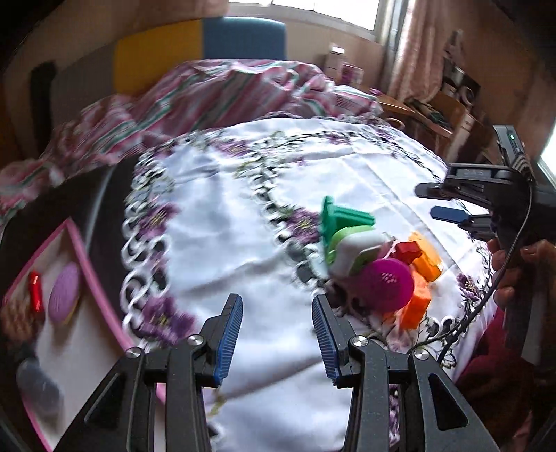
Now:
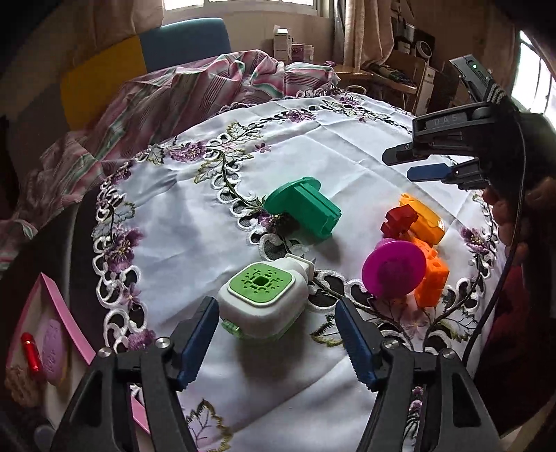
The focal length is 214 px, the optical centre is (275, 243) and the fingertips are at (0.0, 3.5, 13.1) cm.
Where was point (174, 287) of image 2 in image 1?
[200, 264]
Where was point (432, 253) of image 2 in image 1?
[425, 286]
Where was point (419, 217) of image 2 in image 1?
[423, 255]
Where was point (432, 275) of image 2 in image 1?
[416, 299]
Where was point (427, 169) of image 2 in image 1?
[448, 211]
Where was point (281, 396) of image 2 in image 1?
[274, 376]
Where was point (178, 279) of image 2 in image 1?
[206, 258]
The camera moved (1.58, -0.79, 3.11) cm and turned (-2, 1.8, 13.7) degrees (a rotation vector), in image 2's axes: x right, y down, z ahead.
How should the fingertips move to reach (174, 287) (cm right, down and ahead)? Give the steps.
Match in image 1: (200, 264)
Lens distortion: too large to triangulate
Estimated depth ≈ 17.7 cm
Right of the camera ≈ -9.3 cm
Down from the camera ≈ 4.1 cm
From the fingertips = (right, down, depth) − fingertips = (-9.3, 4.1, 17.7) − (0.0, 3.5, 13.1) = (-9.3, 0.6, 4.6) cm
Would the fingertips close on that exact spot? no
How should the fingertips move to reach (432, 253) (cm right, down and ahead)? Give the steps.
Match in image 1: (425, 286)
Lens distortion: too large to triangulate
Estimated depth ≈ 15.5 cm
Right of the camera ≈ 14.2 cm
Down from the camera ≈ 1.0 cm
From the fingertips = (right, down, depth) − fingertips = (14.2, 1.0, 15.5) − (0.0, 3.5, 13.1) = (14.2, -2.5, 2.4) cm
Would the fingertips close on that exact spot? no
